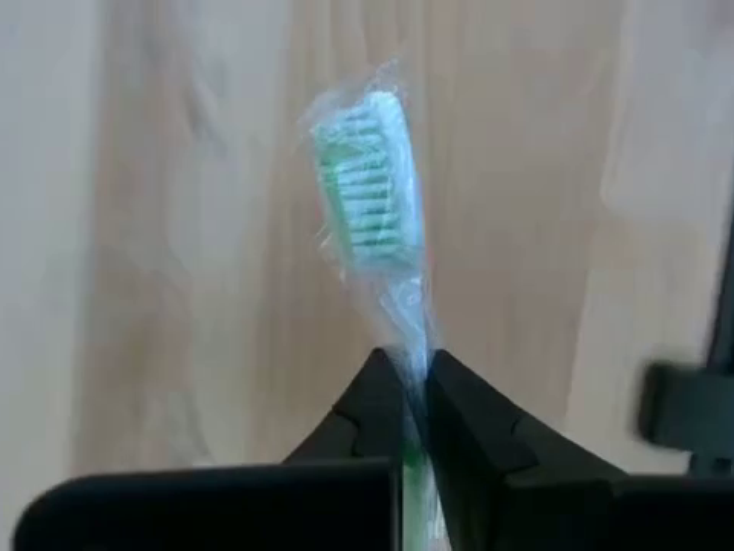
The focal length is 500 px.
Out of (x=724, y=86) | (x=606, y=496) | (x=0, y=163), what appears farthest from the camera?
(x=724, y=86)

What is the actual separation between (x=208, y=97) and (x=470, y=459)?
0.364 ft

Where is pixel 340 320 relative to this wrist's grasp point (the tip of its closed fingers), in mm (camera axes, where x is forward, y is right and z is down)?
(32, -18, -7)

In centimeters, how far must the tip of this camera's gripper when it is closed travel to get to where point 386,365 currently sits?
1.6

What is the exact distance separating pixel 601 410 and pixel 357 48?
0.132 metres

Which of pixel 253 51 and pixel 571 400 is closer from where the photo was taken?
pixel 253 51

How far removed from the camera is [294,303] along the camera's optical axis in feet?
0.456

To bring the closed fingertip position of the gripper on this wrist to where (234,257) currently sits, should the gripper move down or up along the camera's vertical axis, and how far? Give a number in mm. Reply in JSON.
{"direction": "up", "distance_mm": 25}

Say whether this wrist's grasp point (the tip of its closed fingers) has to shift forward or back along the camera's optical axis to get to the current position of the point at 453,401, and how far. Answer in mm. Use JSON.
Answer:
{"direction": "back", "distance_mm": 31}

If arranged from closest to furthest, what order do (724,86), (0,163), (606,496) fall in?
(606,496) → (0,163) → (724,86)

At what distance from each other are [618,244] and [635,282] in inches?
0.53

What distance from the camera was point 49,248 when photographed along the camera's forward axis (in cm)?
12.9

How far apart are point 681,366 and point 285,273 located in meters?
0.129

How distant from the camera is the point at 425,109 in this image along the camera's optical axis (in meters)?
0.139

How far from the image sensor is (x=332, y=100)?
0.136 m

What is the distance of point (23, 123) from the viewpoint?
4.92 inches

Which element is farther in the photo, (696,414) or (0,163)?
(696,414)

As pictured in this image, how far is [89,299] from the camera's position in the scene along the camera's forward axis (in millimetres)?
131

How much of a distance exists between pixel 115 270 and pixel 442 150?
0.313ft

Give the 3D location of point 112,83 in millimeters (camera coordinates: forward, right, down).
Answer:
(127, -66, -49)

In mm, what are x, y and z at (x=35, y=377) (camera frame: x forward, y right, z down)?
(131, -88, 27)

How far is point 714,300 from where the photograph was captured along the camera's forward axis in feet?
0.520

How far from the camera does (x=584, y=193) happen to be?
149mm

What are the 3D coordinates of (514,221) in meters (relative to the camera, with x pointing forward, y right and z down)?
(0.146, 0.044, -0.016)

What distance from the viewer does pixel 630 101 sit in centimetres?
14.8

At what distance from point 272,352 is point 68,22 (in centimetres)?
10.0

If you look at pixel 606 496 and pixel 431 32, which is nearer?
pixel 606 496
